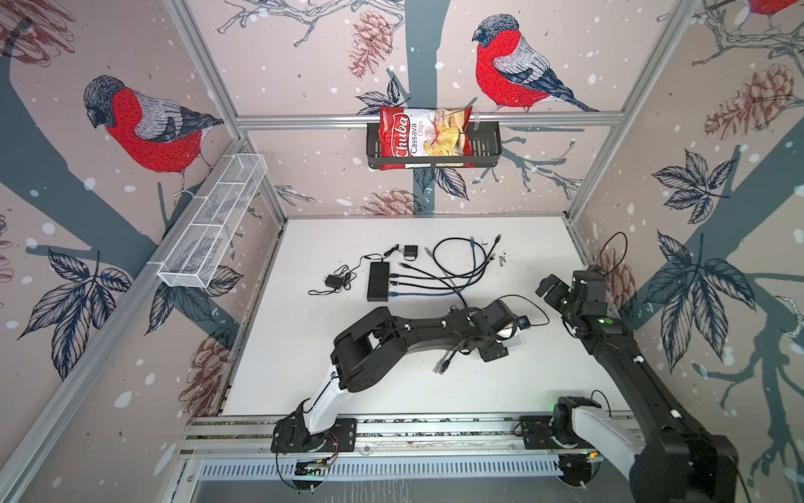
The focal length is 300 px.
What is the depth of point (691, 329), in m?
0.74
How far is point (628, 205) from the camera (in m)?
0.96
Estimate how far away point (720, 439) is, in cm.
39.7
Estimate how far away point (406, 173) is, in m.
1.16
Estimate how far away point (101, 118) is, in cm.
57.3
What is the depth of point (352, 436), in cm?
73.8
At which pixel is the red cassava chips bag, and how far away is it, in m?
(402, 131), 0.907 m
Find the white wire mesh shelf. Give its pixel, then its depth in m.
(213, 219), 0.808 m
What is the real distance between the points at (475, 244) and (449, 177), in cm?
27.6
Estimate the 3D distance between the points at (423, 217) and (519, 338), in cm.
62.0
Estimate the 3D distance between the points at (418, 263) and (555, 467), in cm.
66.6
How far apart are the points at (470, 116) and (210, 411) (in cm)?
111.0
